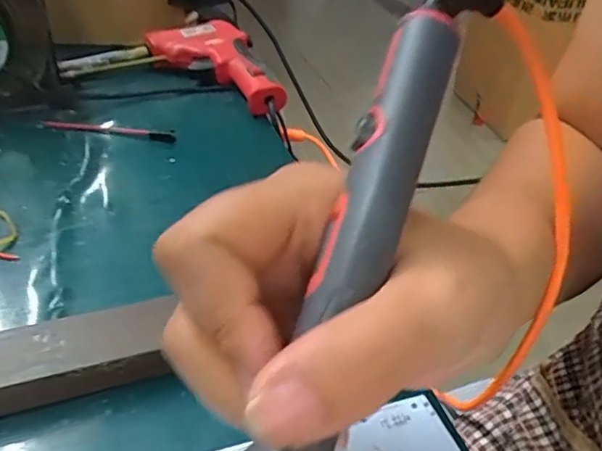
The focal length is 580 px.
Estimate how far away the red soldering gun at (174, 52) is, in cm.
52.3
